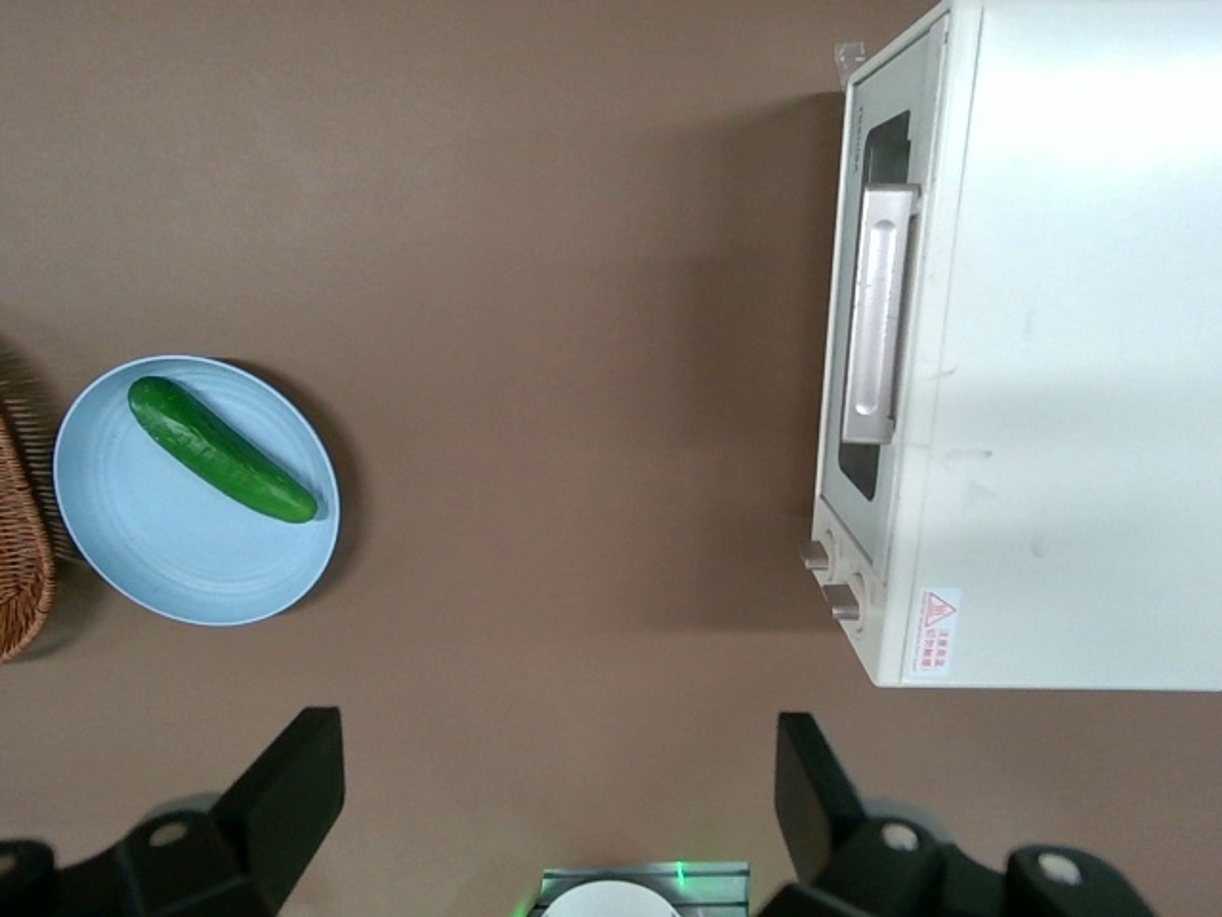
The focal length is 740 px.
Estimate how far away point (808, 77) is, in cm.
51.9
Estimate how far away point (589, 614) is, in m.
0.64
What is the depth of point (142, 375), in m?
0.56
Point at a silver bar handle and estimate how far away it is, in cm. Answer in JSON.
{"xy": [888, 205], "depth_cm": 36.3}
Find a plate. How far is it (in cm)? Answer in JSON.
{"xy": [193, 554], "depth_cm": 61.1}
